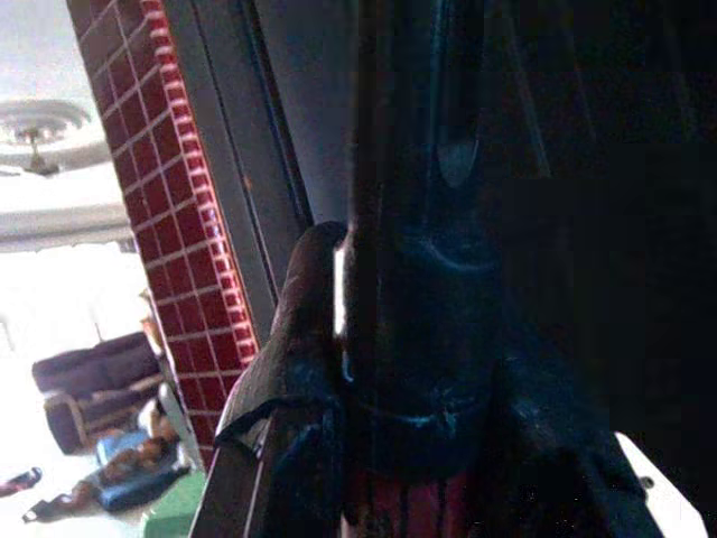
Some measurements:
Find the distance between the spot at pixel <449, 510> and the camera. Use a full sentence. In this image, the depth of the spot at pixel <449, 510> is roughly 63 mm.
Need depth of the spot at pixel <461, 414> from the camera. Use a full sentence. Relative to the camera, the spot at pixel <461, 414> sits at a depth of 58 mm.
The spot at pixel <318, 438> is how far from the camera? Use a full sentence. From where the picture was taken, the spot at pixel <318, 438> is about 54 mm away.
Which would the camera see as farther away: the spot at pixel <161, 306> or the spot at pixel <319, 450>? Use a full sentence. For the spot at pixel <161, 306> versus the spot at pixel <319, 450>, the deeper object is the spot at pixel <161, 306>.
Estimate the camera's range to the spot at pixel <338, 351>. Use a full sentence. The spot at pixel <338, 351> is at a depth of 62 mm.
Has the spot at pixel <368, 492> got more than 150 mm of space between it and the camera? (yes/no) No
